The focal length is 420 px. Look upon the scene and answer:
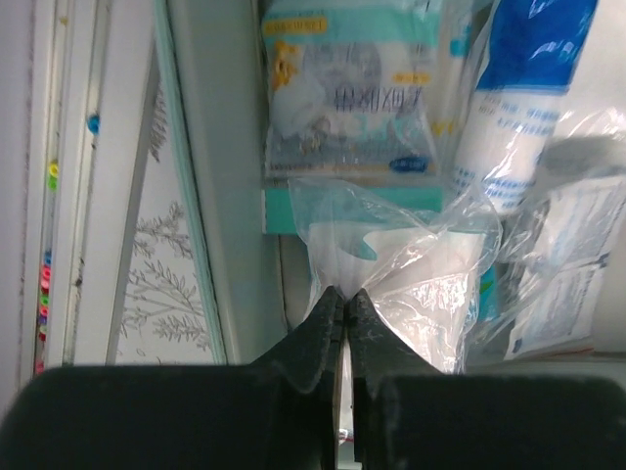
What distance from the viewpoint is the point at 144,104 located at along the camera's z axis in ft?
0.717

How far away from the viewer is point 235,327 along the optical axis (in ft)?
0.509

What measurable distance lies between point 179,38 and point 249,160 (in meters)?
0.059

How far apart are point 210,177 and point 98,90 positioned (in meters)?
0.137

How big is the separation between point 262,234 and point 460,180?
0.087 meters

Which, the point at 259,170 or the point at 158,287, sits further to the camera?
the point at 158,287

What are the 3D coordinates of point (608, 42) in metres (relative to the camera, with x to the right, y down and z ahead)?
(0.110, -0.072, 0.147)

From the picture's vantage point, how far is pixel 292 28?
0.159 meters

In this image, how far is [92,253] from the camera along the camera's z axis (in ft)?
0.883

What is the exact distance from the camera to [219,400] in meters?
0.033

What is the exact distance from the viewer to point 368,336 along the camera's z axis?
0.305 ft

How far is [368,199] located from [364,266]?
0.031 m

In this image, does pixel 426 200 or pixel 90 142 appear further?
pixel 90 142

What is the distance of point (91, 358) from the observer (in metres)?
0.292

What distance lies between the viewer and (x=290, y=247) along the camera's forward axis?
217 millimetres

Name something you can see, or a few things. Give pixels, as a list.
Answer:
- clear plastic bag (424,273)

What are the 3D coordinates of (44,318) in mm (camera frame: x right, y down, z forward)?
(-191, 60, 317)
